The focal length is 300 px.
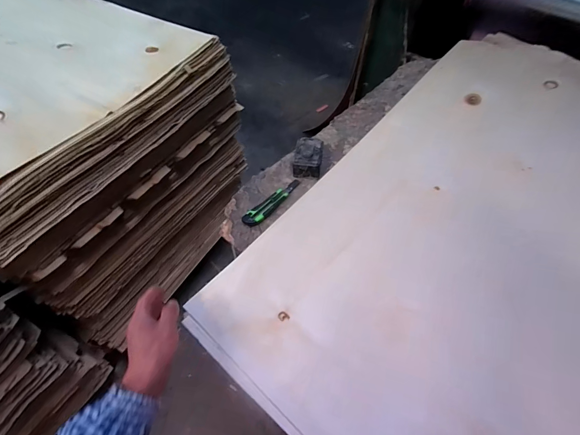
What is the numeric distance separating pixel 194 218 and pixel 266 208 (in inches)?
21.83

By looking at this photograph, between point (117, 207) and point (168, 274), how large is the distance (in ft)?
1.537

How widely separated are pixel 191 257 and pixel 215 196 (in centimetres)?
29.0

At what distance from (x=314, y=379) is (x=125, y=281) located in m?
0.825

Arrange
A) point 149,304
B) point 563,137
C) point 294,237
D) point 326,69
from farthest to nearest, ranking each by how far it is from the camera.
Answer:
point 326,69, point 563,137, point 294,237, point 149,304

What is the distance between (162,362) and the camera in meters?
0.390

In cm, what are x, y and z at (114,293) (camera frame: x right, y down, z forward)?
(-58.5, 25.5, 100.8)

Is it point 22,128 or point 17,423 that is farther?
point 17,423

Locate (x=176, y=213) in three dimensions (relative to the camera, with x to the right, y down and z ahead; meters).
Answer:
(-0.417, -0.016, 1.106)

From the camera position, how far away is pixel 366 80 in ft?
4.593

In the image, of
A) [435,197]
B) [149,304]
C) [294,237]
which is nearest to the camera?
[149,304]

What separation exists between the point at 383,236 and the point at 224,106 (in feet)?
2.498

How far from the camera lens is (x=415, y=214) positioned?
66.6 cm

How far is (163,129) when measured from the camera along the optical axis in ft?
2.875

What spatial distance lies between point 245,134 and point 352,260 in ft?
5.363

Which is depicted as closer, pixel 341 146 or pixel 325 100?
pixel 341 146

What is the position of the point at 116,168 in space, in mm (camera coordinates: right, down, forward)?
(-458, -129, 800)

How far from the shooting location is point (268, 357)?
0.488 meters

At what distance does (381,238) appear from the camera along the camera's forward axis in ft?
2.008

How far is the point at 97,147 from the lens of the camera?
74.6 cm

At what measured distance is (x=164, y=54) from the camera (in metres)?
0.928

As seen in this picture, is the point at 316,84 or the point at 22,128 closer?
the point at 22,128

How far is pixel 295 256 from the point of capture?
0.585 metres
